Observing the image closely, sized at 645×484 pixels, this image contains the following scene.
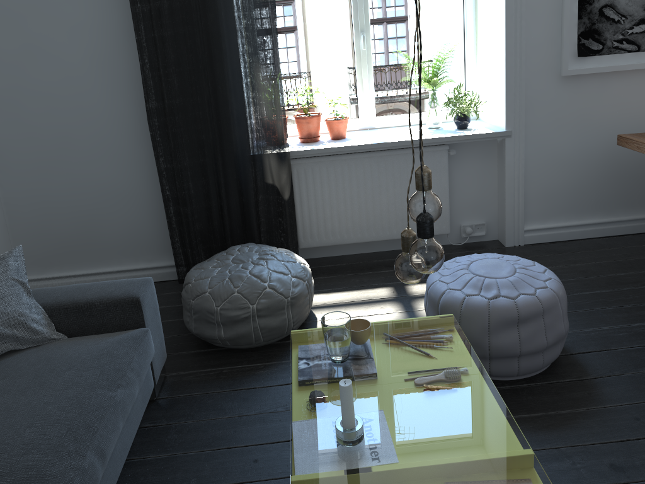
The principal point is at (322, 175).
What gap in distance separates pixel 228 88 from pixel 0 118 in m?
1.37

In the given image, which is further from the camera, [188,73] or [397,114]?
[397,114]

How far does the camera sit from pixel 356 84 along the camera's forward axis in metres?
3.82

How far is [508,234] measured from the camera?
11.8ft

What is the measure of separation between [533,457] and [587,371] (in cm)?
755

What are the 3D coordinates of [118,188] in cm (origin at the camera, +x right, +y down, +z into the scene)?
(-126, 8, 341)

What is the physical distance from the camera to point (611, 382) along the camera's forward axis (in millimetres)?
2216

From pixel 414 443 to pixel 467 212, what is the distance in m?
7.62

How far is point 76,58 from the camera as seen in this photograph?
3208 mm

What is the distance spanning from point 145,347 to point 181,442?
378 millimetres

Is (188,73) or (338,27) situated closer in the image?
(188,73)

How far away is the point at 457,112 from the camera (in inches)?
142

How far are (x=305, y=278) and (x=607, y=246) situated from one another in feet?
6.58

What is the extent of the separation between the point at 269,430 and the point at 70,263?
202cm

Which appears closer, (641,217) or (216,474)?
(216,474)

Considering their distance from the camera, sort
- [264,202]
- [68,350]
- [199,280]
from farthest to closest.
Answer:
[264,202] > [199,280] > [68,350]

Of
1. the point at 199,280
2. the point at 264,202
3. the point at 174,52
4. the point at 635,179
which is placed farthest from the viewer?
the point at 635,179

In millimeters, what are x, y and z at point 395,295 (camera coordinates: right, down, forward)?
(405, 665, 3091)

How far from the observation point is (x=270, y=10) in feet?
10.0

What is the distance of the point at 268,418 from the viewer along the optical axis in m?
2.17

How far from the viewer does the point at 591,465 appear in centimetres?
182

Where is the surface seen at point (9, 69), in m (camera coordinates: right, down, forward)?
(-1.81, -0.62, 3.20)

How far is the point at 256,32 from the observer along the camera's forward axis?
122 inches
